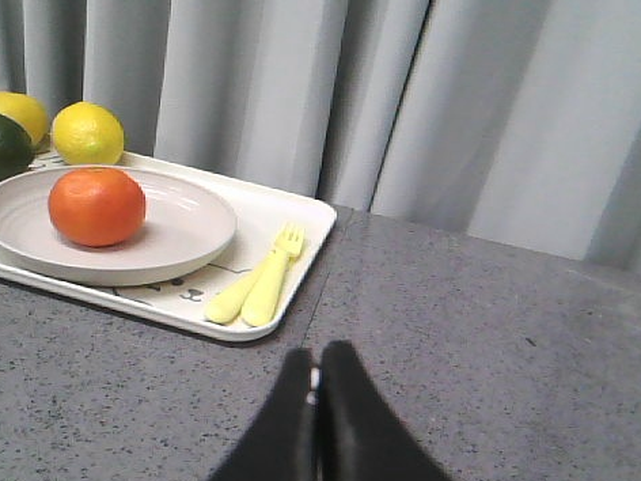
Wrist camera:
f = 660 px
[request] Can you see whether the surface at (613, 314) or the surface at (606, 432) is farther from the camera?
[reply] the surface at (613, 314)
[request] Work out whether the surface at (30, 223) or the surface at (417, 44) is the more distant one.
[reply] the surface at (417, 44)
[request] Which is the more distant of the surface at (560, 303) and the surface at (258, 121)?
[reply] the surface at (258, 121)
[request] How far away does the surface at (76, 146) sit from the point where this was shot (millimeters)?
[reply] 636mm
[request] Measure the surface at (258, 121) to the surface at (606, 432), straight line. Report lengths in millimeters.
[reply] 451mm
